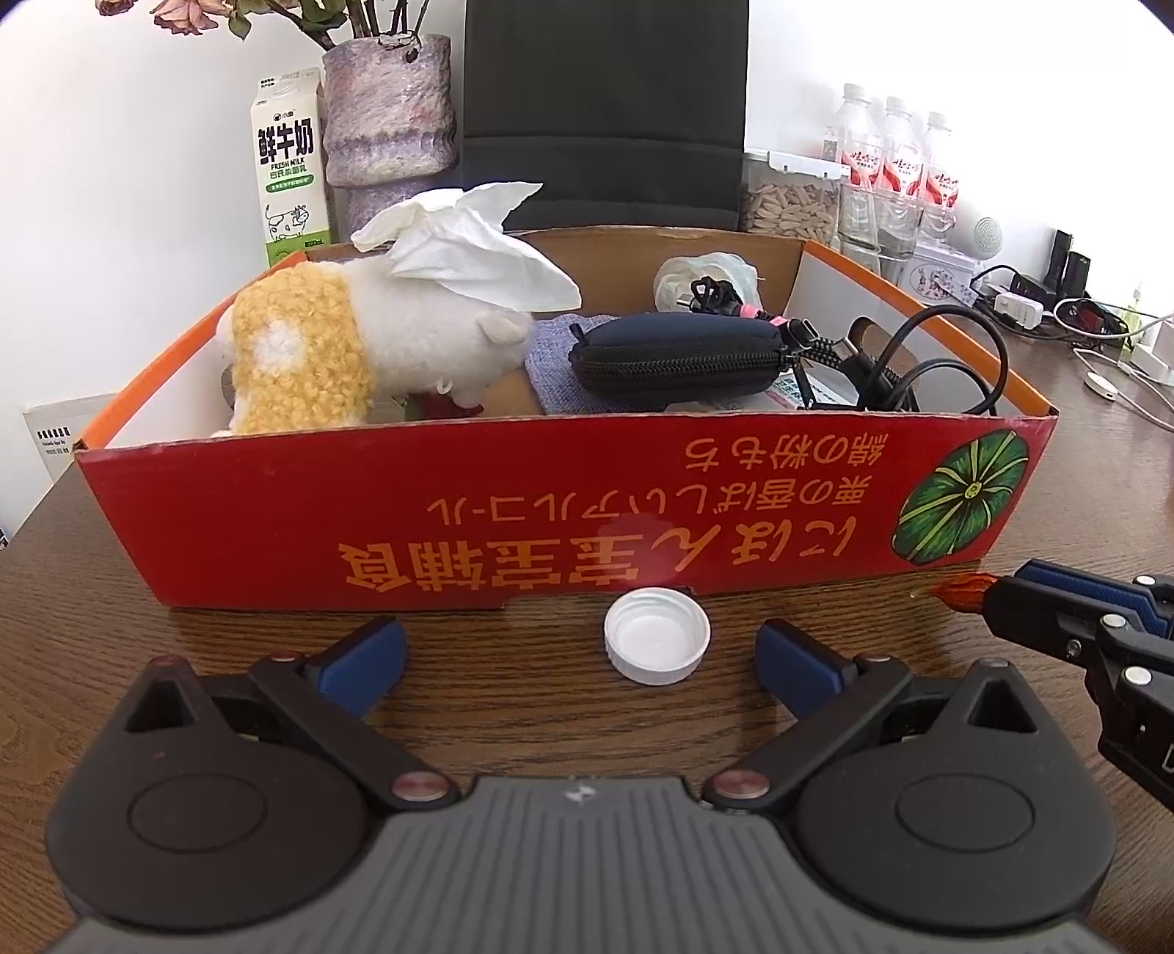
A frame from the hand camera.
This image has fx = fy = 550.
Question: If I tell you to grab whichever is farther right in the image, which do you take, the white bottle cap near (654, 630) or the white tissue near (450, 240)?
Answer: the white bottle cap

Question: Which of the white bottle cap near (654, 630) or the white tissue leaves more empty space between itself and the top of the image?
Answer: the white bottle cap

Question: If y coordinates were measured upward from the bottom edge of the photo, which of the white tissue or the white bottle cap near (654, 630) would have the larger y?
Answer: the white tissue

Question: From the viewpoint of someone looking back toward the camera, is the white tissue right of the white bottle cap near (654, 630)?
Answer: yes

